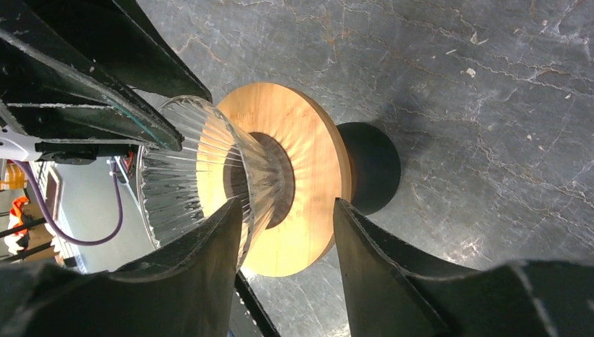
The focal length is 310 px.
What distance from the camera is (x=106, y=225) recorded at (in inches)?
26.57

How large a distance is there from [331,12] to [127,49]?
213mm

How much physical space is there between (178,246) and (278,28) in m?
0.321

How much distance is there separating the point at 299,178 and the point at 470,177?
0.160m

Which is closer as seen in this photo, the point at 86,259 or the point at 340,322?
the point at 340,322

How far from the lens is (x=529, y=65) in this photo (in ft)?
0.737

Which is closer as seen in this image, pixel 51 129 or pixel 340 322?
pixel 51 129

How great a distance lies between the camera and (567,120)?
21.5cm

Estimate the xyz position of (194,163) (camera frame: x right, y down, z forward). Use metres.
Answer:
(-0.066, -0.003, 0.201)

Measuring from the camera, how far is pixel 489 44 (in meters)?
0.237

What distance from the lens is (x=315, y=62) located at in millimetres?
329

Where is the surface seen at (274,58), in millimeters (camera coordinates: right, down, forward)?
(-26, -127, 361)

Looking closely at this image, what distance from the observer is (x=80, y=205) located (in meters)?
0.760

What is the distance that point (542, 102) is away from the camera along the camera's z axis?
0.727 feet

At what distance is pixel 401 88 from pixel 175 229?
0.219 m

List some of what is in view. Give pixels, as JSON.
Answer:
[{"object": "glass cone", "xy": [181, 176]}, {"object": "wood ring", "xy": [312, 147]}]

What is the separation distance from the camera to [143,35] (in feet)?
0.527

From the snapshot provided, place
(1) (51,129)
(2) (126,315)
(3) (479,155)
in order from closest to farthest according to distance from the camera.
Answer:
(2) (126,315), (1) (51,129), (3) (479,155)
